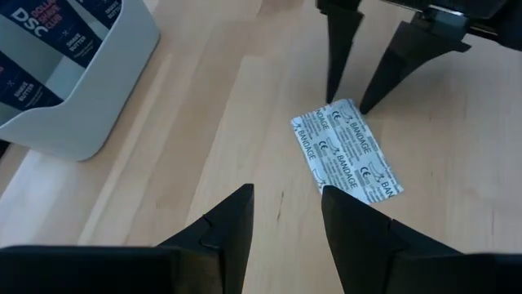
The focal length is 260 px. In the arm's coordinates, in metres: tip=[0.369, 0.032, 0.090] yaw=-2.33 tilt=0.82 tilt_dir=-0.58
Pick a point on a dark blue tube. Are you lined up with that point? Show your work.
Dark blue tube: at (26, 95)
Going straight down, the gripper lands at: (302, 231)
Error right in the picture ≈ -0.247 m
Error up in the picture ≈ 0.125 m
Picture right, in the arm's axes = (cos(yaw), sin(yaw)) = (cos(-2.33), sin(-2.33)) = (-0.688, -0.725)
Picture up, in the arm's axes = (-sin(yaw), cos(yaw)) = (0.725, -0.688)
Move = error right × picture right + error up × picture up = -0.247 × (-0.688, -0.725) + 0.125 × (0.725, -0.688) = (0.261, 0.093) m
Goal = tip + move = (0.369, 0.032) + (0.261, 0.093) = (0.630, 0.125) m
Length of the move = √(0.261² + 0.093²) = 0.277 m
Lined up (within 0.02 m)? 0.277 ≥ 0.02, so no
